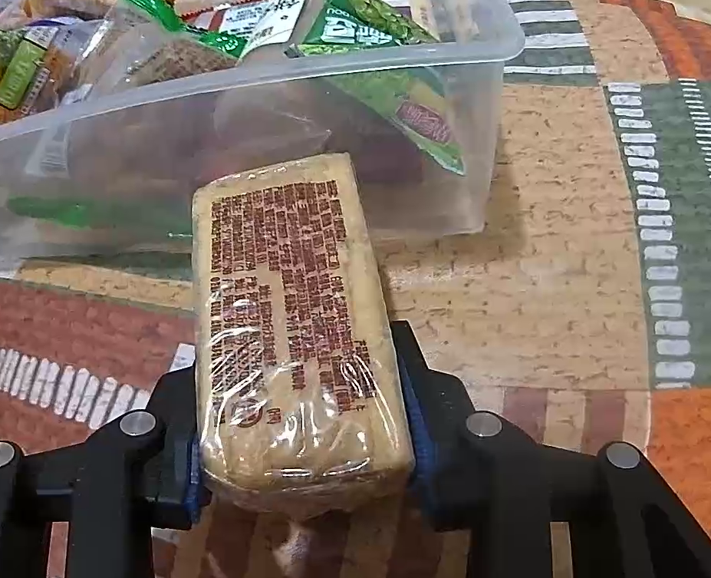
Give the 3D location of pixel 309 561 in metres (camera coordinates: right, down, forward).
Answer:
(-0.010, 0.071, 0.108)

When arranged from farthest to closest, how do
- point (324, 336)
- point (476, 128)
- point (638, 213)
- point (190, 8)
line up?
point (190, 8) → point (638, 213) → point (476, 128) → point (324, 336)

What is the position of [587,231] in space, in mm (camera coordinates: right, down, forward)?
(76, -16, 141)

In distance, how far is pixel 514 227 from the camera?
0.15m

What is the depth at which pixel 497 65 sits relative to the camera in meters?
0.09

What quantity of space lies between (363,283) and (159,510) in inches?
2.13

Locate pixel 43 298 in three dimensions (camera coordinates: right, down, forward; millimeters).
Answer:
(-122, 8, 159)

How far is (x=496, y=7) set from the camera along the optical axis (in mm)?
93

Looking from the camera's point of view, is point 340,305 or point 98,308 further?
point 98,308

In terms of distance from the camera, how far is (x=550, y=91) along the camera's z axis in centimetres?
16.9

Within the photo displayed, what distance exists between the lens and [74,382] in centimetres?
13.7

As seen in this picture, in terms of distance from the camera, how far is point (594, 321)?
129mm

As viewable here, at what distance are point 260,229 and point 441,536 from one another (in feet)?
0.29

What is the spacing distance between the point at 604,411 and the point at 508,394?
0.03 meters

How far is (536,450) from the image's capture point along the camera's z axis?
0.246 feet

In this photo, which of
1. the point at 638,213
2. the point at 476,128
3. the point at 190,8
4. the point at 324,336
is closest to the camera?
the point at 324,336

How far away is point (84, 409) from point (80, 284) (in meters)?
0.05

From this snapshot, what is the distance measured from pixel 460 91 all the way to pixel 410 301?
0.217 feet

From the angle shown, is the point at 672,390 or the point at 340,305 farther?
the point at 672,390

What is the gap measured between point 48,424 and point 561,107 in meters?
0.22

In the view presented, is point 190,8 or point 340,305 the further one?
point 190,8

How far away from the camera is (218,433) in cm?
7.7

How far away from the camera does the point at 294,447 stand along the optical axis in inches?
2.98
